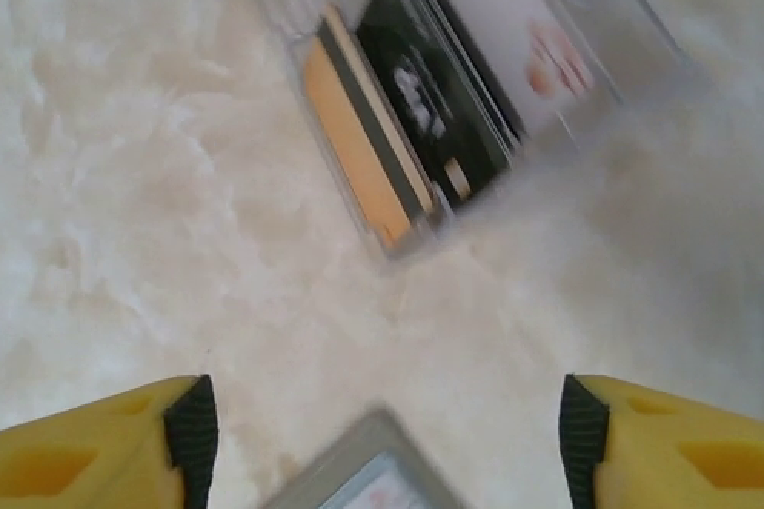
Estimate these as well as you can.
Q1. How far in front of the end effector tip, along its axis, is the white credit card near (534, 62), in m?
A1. 0.111 m

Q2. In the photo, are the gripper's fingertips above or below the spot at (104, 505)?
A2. above

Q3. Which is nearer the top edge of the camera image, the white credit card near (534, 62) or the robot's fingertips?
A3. the white credit card near (534, 62)

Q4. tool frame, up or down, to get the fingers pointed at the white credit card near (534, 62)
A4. up

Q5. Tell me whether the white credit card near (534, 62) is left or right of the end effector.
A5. right

